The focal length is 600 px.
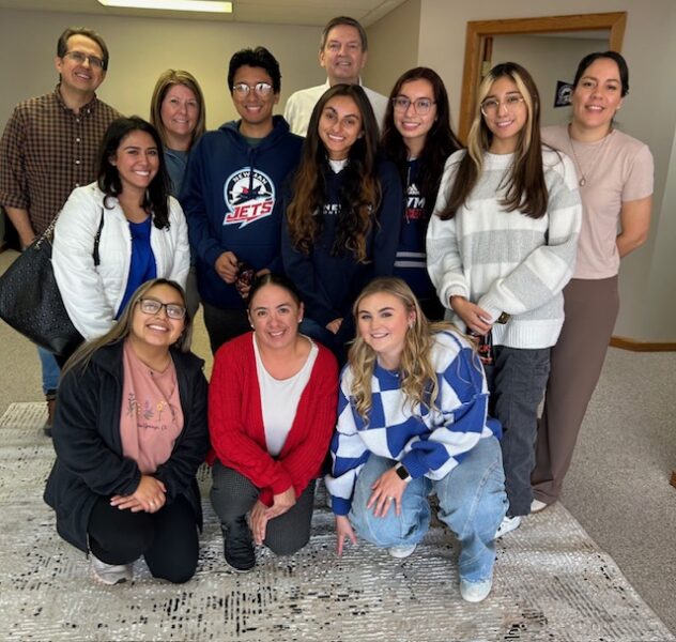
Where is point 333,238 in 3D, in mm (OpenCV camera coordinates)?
(-16, -278, 2018)

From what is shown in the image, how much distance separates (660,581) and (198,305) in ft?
6.43

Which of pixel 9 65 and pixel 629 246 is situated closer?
pixel 629 246

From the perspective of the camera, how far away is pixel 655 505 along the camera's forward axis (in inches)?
92.7

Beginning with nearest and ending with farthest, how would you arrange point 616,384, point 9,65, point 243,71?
point 243,71
point 616,384
point 9,65

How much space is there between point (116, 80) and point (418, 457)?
6263 mm

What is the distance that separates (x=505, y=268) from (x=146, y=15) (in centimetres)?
600

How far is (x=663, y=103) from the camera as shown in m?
3.59

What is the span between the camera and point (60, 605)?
170cm

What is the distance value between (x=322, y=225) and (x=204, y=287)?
586 mm

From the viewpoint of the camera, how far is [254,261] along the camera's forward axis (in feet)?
7.14

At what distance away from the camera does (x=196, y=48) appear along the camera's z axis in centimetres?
662

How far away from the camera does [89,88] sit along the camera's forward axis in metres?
2.49

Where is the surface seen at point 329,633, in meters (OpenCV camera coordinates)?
(-0.02, 0.85, 1.63)

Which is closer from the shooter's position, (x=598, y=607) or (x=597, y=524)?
(x=598, y=607)

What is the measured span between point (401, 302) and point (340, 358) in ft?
1.55

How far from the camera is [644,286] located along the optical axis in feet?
12.7

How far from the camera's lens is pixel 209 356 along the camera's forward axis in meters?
3.69

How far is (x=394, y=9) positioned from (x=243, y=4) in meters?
1.42

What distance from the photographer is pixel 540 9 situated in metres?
3.88

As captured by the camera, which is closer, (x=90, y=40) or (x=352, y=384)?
(x=352, y=384)

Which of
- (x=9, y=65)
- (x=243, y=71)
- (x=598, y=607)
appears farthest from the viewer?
(x=9, y=65)

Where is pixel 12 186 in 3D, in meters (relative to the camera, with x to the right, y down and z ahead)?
(-1.37, -0.57, 2.54)
